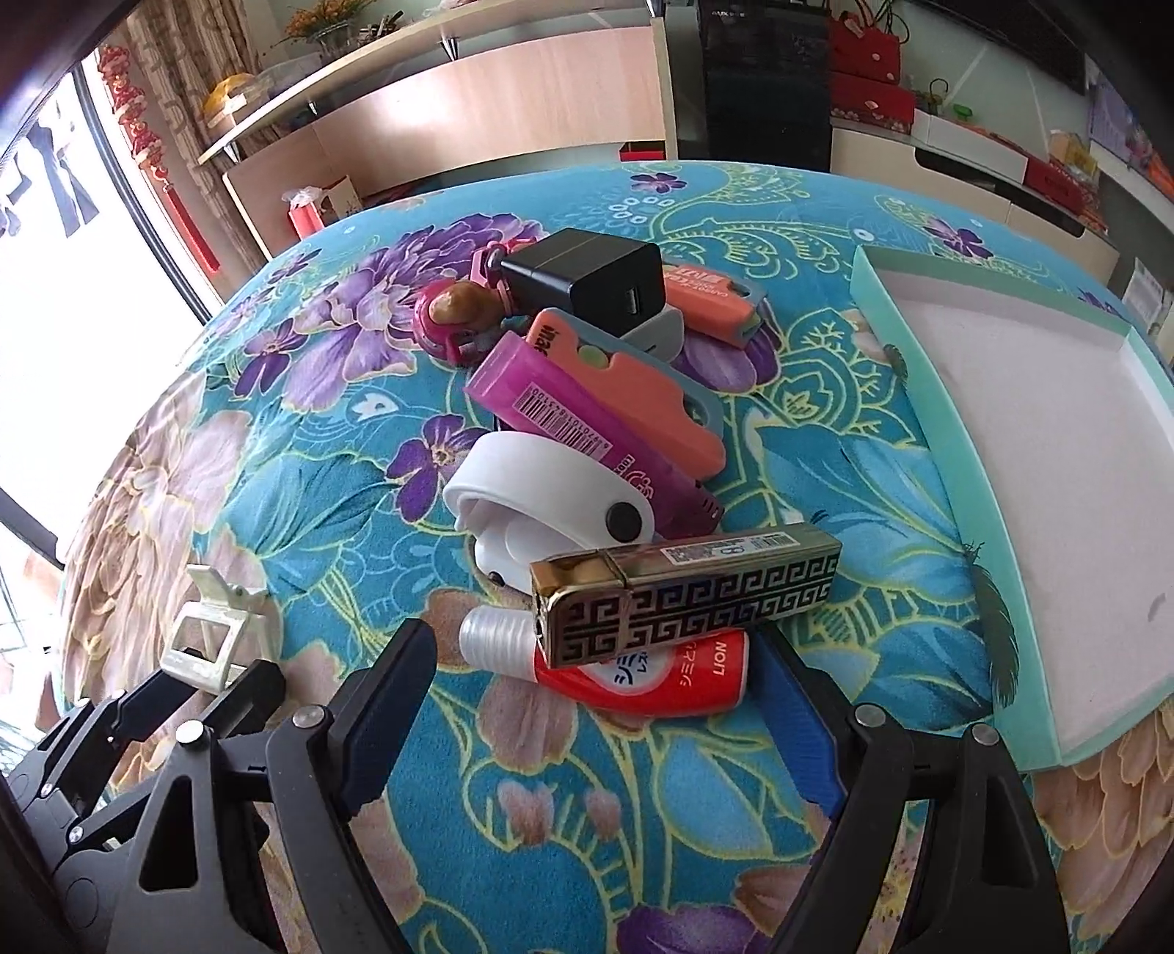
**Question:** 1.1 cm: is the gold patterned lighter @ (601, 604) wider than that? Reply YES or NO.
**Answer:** YES.

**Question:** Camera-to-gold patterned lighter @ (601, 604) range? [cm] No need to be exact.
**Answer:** About 9 cm.

